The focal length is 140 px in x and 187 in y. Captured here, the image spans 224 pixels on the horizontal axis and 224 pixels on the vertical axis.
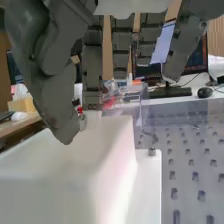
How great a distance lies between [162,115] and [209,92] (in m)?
0.505

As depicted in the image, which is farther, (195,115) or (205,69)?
(205,69)

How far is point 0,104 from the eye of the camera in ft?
7.015

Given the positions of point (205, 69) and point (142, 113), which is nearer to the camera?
point (142, 113)

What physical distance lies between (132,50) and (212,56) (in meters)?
0.576

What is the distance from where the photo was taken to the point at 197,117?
0.302 m

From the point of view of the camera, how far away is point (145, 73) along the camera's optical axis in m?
1.090

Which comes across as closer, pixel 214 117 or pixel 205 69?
pixel 214 117

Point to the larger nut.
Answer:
[83,121]

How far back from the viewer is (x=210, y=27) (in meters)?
2.017

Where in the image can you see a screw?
(152,151)

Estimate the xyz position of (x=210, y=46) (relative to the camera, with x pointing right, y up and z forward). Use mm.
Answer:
(1467, 741, 2053)

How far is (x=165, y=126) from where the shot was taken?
289 mm

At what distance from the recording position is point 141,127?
0.307 m

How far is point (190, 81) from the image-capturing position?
104.5cm

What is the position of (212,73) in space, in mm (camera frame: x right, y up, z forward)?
(700, 203, 960)

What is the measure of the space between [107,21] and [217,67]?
88.92 inches

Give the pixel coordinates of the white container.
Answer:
[60,170]

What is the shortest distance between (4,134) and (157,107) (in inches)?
28.44

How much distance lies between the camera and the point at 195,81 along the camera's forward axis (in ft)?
3.424
